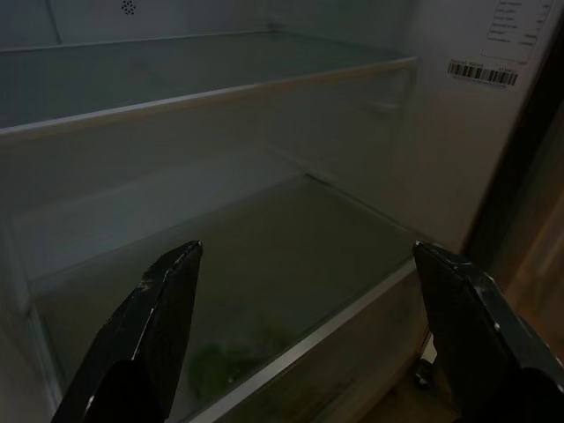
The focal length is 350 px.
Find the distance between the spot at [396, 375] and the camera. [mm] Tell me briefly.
The spot at [396, 375] has a depth from the camera of 577 millimetres.

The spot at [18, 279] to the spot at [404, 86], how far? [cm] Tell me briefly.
The distance of the spot at [18, 279] from the spot at [404, 86] is about 48.2 centimetres.

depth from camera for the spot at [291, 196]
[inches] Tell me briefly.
In this image, the depth of the spot at [291, 196] is roughly 22.5 inches.

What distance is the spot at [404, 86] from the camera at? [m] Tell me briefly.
The depth of the spot at [404, 86] is 0.425 metres.

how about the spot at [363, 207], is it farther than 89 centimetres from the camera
No.

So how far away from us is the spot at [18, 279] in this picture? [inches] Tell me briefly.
Along the camera's viewing axis, the spot at [18, 279] is 14.3 inches out.

